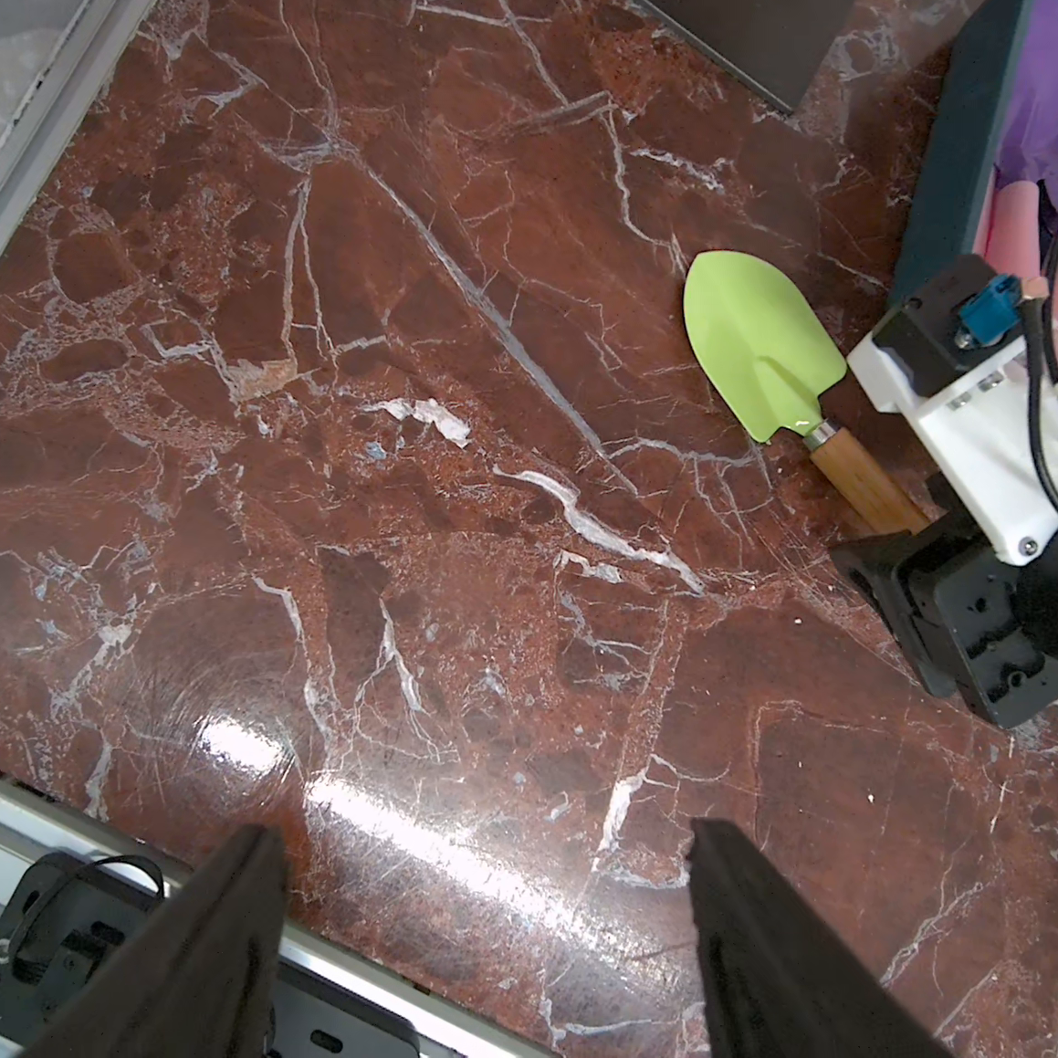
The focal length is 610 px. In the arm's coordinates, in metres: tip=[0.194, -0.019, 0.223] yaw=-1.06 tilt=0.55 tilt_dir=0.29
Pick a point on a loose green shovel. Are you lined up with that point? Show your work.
Loose green shovel: pixel (763, 347)
Spot straight below the gripper: (426, 645)
Gap right in the image: about 0.182 m
Gap up in the image: about 0.148 m
Image right, in the arm's axes = (cos(yaw), sin(yaw)) = (cos(-1.06), sin(-1.06)) = (0.489, -0.872)
Image up, in the arm's axes = (-sin(yaw), cos(yaw)) = (0.872, 0.489)
Move = gap right * image right + gap up * image up = 0.182 * (0.489, -0.872) + 0.148 * (0.872, 0.489) = (0.218, -0.086) m
Goal = tip + move = (0.194, -0.019) + (0.218, -0.086) = (0.412, -0.105) m
Distance to move = sqrt(0.218^2 + (-0.086)^2) = 0.234 m
Lined up (within 0.02 m)? 0.234 >= 0.02, so no
